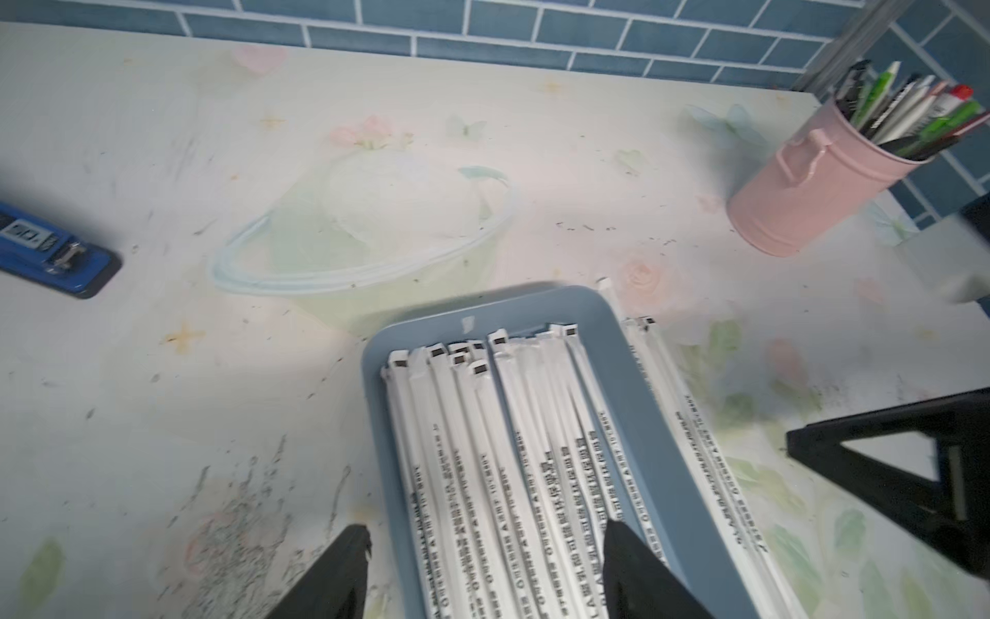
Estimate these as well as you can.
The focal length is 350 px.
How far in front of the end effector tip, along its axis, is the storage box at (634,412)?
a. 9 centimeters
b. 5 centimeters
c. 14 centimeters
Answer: c.
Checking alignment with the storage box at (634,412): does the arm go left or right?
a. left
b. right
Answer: b.
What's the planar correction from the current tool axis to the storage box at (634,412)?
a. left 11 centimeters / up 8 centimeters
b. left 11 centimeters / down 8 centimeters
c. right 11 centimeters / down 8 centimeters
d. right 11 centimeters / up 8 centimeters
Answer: c.
